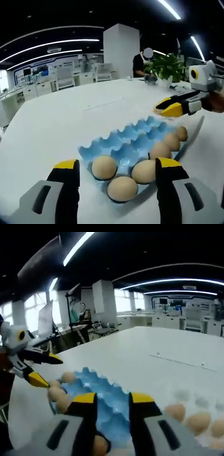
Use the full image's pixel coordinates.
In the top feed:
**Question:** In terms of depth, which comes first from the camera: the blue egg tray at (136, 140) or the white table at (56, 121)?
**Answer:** The blue egg tray

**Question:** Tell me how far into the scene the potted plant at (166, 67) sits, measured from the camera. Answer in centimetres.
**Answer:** 66.5 cm

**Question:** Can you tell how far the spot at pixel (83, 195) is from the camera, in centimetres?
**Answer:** 12.2 cm

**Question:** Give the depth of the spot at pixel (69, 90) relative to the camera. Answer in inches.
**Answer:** 32.5 in

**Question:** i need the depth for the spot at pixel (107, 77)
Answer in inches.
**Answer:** 111.7 in

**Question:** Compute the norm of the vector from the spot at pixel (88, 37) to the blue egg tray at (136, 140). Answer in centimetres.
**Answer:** 564.1 cm

